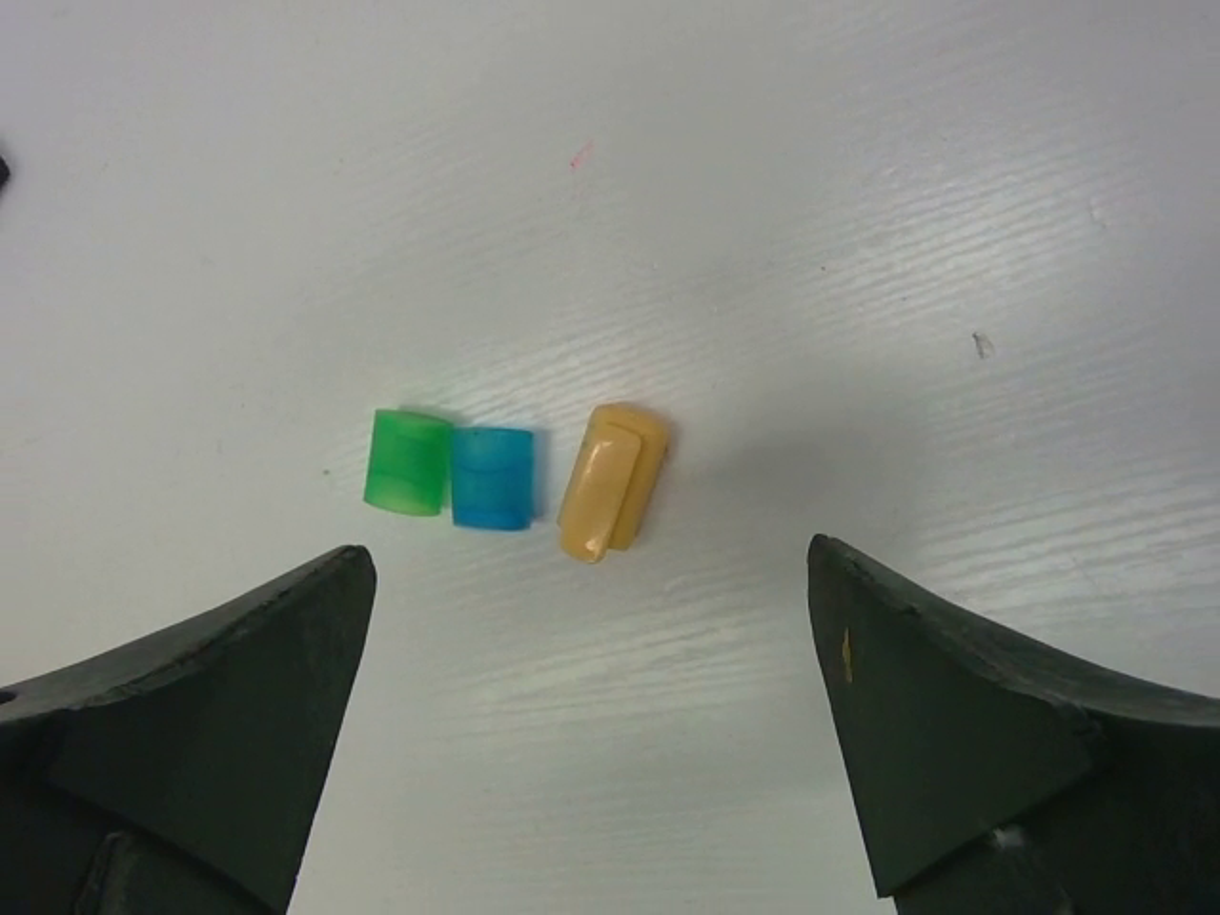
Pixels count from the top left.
| width of the blue cap at (492, 458) | 25 mm. |
| estimated width of the green cap at (408, 452) | 25 mm. |
